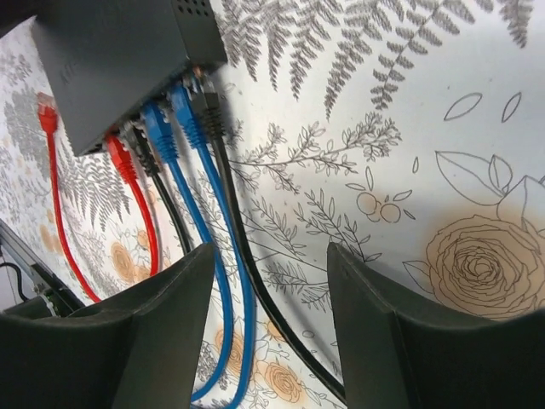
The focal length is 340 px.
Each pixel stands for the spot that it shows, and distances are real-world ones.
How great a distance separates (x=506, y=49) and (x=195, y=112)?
12.8 centimetres

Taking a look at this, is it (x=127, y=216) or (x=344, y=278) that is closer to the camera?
(x=344, y=278)

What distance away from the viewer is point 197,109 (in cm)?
16.5

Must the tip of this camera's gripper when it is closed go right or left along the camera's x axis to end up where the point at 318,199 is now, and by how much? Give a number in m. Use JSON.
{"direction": "right", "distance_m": 0.023}

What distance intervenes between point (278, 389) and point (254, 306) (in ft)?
0.193

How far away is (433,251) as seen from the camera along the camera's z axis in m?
0.127

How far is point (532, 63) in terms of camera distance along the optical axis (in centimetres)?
9.5

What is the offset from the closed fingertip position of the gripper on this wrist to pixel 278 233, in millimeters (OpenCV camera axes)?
(4, -6, 26)

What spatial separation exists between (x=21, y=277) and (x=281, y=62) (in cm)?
55.8

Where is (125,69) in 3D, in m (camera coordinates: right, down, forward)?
(-0.080, -0.075, 0.180)

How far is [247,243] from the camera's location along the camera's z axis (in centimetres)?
17.4

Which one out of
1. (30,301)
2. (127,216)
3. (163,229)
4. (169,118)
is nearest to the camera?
(169,118)

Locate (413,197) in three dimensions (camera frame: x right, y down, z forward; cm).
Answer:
(5.3, -0.4, 12.7)

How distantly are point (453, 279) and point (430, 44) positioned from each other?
8.4 cm

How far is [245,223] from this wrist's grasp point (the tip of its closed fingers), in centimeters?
4.4

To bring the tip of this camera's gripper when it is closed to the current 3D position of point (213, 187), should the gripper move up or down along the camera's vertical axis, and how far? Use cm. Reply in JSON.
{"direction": "up", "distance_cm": 3.1}

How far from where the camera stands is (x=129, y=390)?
6.7cm

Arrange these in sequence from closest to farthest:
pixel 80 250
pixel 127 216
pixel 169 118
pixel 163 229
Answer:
pixel 169 118
pixel 163 229
pixel 127 216
pixel 80 250

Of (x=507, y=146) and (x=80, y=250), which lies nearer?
(x=507, y=146)

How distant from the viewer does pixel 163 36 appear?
15.4 centimetres

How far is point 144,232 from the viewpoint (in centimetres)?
26.7

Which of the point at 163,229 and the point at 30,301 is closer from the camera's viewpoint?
the point at 163,229

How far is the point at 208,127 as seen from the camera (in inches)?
6.53

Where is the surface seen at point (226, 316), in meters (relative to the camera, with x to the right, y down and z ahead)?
(-0.031, 0.071, 0.218)

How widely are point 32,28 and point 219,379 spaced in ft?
0.955

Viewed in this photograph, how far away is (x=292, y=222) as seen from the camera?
0.550ft

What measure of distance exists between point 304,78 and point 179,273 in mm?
95
